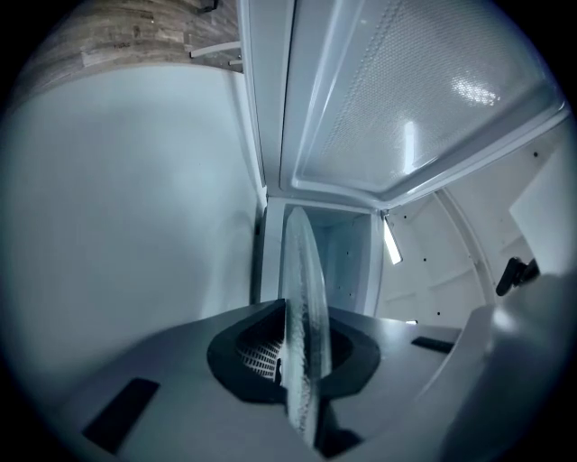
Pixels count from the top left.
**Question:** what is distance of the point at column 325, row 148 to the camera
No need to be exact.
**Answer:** ~121 mm

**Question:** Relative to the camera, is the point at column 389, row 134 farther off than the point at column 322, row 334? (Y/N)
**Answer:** Y

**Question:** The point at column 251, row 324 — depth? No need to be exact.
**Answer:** ~67 mm

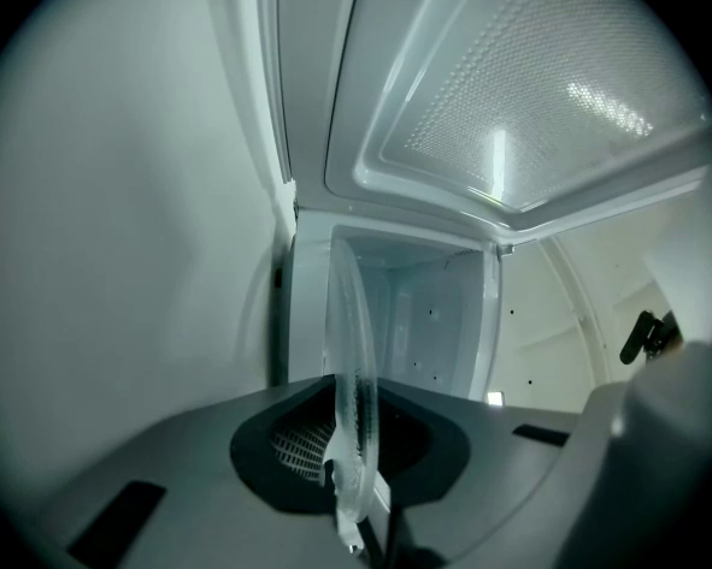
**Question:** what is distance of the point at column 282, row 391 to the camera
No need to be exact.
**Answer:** ~80 mm

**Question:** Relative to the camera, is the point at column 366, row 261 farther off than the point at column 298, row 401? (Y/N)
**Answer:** Y

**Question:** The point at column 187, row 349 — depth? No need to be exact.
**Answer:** ~44 mm

